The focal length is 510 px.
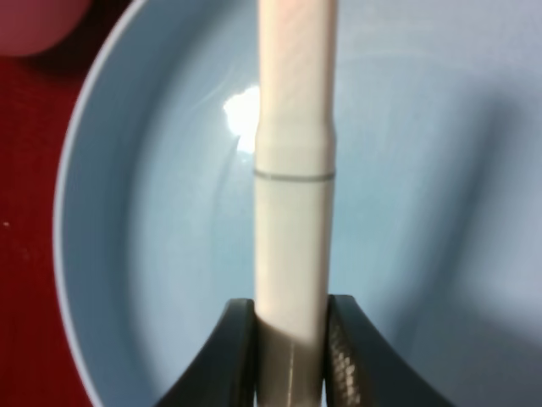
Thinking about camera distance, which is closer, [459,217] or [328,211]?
[328,211]

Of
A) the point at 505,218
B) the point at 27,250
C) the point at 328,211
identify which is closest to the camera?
the point at 328,211

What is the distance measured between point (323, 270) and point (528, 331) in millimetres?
89

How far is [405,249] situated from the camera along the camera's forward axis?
165 mm

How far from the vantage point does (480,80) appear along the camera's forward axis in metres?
0.155

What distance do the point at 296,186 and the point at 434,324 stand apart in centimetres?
9.3

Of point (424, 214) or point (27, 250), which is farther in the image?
point (27, 250)

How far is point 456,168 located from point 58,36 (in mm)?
154

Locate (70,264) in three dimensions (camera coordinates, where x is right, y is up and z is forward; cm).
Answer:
(-7.0, -2.1, 17.9)

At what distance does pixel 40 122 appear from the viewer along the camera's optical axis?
0.706 ft

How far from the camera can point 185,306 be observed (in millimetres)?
190

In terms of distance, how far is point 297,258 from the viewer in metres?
0.097

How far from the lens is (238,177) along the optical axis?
0.597 feet

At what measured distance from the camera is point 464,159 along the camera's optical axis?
0.158 meters

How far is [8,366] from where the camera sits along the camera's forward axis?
0.750 feet

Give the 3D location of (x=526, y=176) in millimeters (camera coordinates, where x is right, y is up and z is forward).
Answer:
(74, 8, 153)

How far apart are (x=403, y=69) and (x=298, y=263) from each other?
91mm

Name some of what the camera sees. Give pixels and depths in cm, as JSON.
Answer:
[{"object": "stick", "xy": [292, 203], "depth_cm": 9.5}, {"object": "plate", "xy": [144, 253], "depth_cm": 19.4}]
